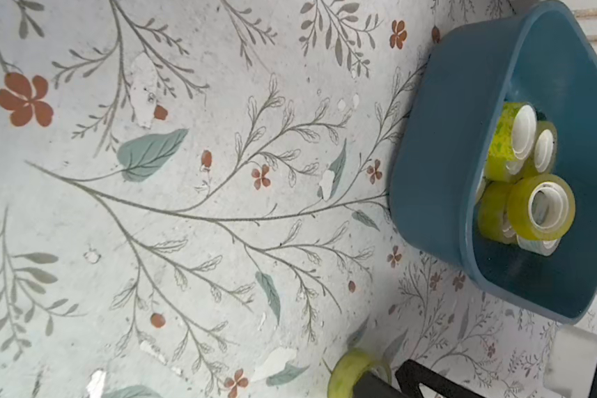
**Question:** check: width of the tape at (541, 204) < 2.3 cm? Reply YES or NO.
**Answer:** NO.

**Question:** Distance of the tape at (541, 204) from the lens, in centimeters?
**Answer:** Approximately 38.1 cm.

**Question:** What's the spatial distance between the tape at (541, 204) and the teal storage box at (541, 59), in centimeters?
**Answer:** I get 11.1 cm.

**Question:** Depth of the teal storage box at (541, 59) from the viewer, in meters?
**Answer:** Estimated at 0.342 m.

